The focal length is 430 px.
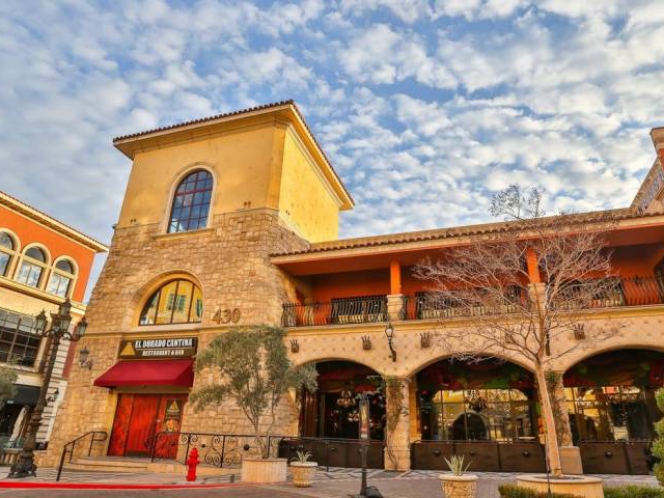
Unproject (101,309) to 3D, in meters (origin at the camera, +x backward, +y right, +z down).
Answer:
(-16.64, -8.76, 2.31)

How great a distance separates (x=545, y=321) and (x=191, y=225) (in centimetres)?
1354

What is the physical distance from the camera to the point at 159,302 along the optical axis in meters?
16.8

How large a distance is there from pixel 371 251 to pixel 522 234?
475cm

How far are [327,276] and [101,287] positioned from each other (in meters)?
8.82

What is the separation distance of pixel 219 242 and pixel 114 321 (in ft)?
15.9

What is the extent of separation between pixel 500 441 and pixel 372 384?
4.54 meters

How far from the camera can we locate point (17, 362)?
75.9 ft

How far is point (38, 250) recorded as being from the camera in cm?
2470

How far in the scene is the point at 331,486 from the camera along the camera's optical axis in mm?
9670

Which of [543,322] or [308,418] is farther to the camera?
[308,418]

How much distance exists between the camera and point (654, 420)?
12833 mm

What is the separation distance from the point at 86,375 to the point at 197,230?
644 centimetres

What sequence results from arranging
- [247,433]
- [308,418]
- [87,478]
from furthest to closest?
[308,418], [247,433], [87,478]

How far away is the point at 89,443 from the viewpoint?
14.7m

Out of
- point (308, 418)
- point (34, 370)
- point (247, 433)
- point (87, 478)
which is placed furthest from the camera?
point (34, 370)

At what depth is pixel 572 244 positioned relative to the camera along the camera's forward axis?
418 inches

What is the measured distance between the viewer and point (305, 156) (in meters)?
19.3

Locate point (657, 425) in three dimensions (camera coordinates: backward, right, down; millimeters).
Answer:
(-6464, 5022, 2730)

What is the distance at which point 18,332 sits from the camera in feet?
76.6

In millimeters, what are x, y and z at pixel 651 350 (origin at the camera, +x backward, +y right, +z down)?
(-12790, 9742, 3087)

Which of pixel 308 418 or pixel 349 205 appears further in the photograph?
pixel 349 205

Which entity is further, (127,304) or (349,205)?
(349,205)
